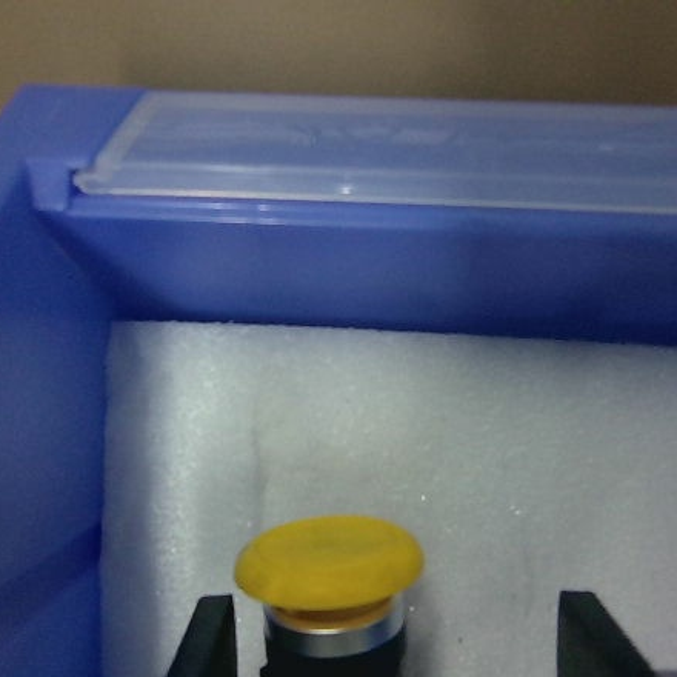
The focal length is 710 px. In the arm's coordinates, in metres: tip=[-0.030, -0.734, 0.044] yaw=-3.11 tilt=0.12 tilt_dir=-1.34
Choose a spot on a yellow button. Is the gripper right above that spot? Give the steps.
Yellow button: pixel (331, 562)
Spot straight below the gripper: (393, 627)
Error right in the picture ≈ -0.012 m
Error up in the picture ≈ 0.020 m
Picture right, in the arm's axes = (cos(yaw), sin(yaw)) = (cos(-3.11), sin(-3.11)) = (-1.000, -0.032)
Picture up, in the arm's axes = (-sin(yaw), cos(yaw)) = (0.032, -1.000)
Move = error right * picture right + error up * picture up = -0.012 * (-1.000, -0.032) + 0.020 * (0.032, -1.000) = (0.013, -0.020) m
New position = tip + move = (-0.030, -0.734) + (0.013, -0.020) = (-0.017, -0.754) m
Length of the move = sqrt(0.013^2 + (-0.020)^2) = 0.024 m
Lined up (within 0.02 m)? 0.024 >= 0.02, so no
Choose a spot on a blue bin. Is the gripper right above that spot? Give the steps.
Blue bin: pixel (557, 222)
Spot straight below the gripper: (393, 627)
Error right in the picture ≈ 0.032 m
Error up in the picture ≈ 0.085 m
Picture right, in the arm's axes = (cos(yaw), sin(yaw)) = (cos(-3.11), sin(-3.11)) = (-1.000, -0.032)
Picture up, in the arm's axes = (-sin(yaw), cos(yaw)) = (0.032, -1.000)
Move = error right * picture right + error up * picture up = 0.032 * (-1.000, -0.032) + 0.085 * (0.032, -1.000) = (-0.029, -0.086) m
New position = tip + move = (-0.030, -0.734) + (-0.029, -0.086) = (-0.059, -0.820) m
Length of the move = sqrt((-0.029)^2 + (-0.086)^2) = 0.091 m
Lined up (within 0.02 m)? 0.091 >= 0.02, so no
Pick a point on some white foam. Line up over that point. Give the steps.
White foam: pixel (639, 476)
Spot straight below the gripper: (393, 627)
Error right in the picture ≈ 0.060 m
Error up in the picture ≈ 0.031 m
Picture right, in the arm's axes = (cos(yaw), sin(yaw)) = (cos(-3.11), sin(-3.11)) = (-1.000, -0.032)
Picture up, in the arm's axes = (-sin(yaw), cos(yaw)) = (0.032, -1.000)
Move = error right * picture right + error up * picture up = 0.060 * (-1.000, -0.032) + 0.031 * (0.032, -1.000) = (-0.059, -0.033) m
New position = tip + move = (-0.030, -0.734) + (-0.059, -0.033) = (-0.089, -0.767) m
Length of the move = sqrt((-0.059)^2 + (-0.033)^2) = 0.068 m
Lined up before moving (within 0.02 m)? 0.068 >= 0.02, so no
